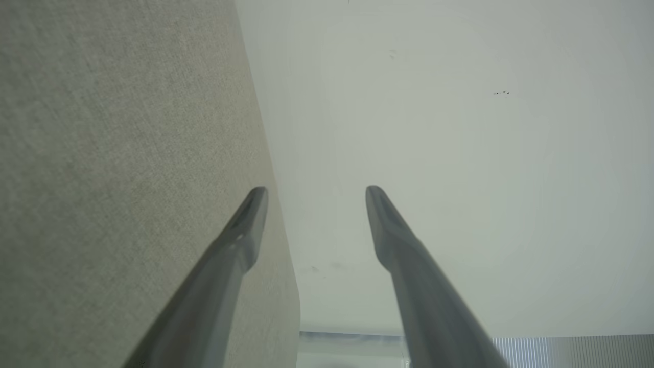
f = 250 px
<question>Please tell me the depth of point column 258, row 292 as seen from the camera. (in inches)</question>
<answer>around 13.4 inches</answer>
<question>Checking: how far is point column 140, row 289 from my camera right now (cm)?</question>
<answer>around 15.6 centimetres</answer>
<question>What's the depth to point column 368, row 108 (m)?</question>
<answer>around 0.612 metres</answer>
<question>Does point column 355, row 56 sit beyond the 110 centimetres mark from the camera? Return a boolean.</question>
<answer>false</answer>
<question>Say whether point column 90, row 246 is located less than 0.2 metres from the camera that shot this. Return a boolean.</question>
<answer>true</answer>
